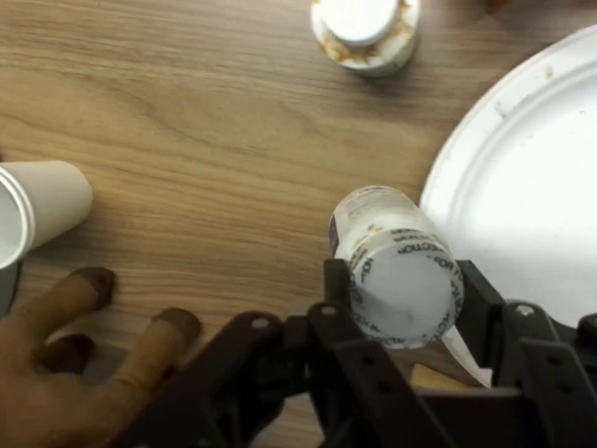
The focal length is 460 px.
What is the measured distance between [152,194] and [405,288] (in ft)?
0.66

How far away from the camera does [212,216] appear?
29.3 centimetres

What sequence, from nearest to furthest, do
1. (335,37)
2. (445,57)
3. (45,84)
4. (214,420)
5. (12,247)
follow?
(214,420), (335,37), (445,57), (12,247), (45,84)

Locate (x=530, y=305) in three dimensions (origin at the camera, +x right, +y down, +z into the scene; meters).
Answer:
(0.065, 0.023, 0.125)

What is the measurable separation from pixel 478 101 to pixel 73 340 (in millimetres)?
307

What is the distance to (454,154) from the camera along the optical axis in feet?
0.75

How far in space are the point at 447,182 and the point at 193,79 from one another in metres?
0.16

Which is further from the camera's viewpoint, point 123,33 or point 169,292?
point 169,292

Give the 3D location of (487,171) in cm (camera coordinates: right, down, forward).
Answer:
(10.1, -2.8, 24.0)

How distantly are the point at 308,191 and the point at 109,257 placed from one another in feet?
0.49

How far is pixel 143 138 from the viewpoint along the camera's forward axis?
11.42 inches

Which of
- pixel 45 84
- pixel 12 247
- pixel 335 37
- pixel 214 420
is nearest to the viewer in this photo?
pixel 214 420

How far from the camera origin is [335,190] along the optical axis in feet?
0.88

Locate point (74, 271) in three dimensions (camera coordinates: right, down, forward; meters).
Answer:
(-0.150, 0.032, 0.313)

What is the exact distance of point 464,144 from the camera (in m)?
0.23

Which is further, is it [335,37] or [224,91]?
[224,91]

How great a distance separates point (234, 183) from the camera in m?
0.28

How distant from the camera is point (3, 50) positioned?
298 mm

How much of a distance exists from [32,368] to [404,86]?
24.8cm

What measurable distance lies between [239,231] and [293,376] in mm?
180

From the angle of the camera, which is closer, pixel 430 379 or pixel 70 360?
pixel 430 379

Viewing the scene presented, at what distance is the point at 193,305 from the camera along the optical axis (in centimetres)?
31.3

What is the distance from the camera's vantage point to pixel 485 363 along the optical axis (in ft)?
0.44
